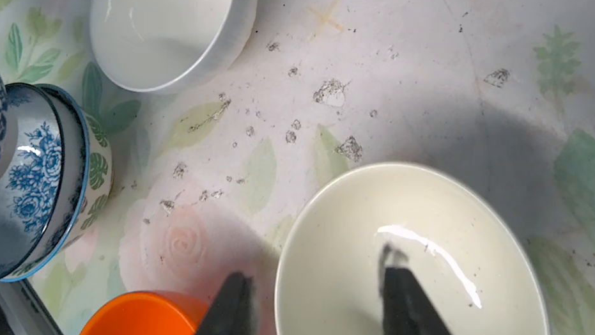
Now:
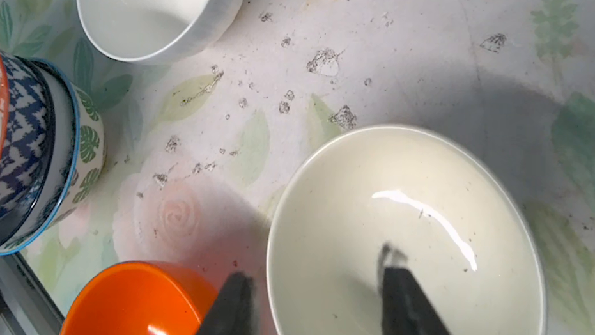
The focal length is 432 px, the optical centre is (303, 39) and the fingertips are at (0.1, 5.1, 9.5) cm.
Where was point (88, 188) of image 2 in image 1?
[96, 214]
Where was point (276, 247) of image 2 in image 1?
[284, 278]
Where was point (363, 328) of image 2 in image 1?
out of view
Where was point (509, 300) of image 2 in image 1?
out of view
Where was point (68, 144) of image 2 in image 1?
[77, 172]
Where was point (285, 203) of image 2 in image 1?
[294, 236]
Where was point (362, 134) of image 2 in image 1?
[368, 171]
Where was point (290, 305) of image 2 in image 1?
out of view
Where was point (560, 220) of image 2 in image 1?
[563, 256]
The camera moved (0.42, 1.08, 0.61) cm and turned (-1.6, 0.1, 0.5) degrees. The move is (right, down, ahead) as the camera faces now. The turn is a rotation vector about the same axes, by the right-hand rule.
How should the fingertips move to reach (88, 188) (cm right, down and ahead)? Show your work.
Same point in image 1: (96, 214)
Lens distortion: small, but non-square pixels can throw off triangulation
Depth by eye ≈ 30.2 cm
Right of the camera ≈ -15.1 cm
Down from the camera ≈ 9.7 cm
Offset = (right, down, depth) - fingertips = (-15.1, 9.7, 30.2) - (0.1, 5.1, 9.5) = (-15.2, 4.6, 20.7) cm
Would the fingertips close on that exact spot? no
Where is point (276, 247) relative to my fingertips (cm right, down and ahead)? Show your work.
Same point in image 1: (284, 278)
Lens distortion: small, but non-square pixels can throw off triangulation
Depth by eye ≈ 20.5 cm
Right of the camera ≈ -1.3 cm
Down from the camera ≈ 9.2 cm
Offset = (right, down, depth) - fingertips = (-1.3, 9.2, 20.5) - (0.1, 5.1, 9.5) = (-1.4, 4.1, 11.0) cm
Would the fingertips close on that exact spot? no
